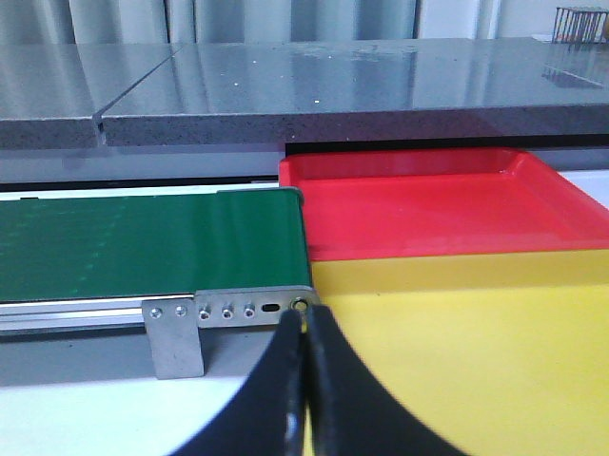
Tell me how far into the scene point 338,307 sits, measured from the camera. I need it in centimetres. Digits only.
39.2
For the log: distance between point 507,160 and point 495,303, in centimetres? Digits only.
28.9
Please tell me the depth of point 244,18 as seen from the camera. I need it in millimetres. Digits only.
1168
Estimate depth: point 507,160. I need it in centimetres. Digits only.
61.6
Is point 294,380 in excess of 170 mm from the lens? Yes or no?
no
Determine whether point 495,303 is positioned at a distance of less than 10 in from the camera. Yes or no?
no
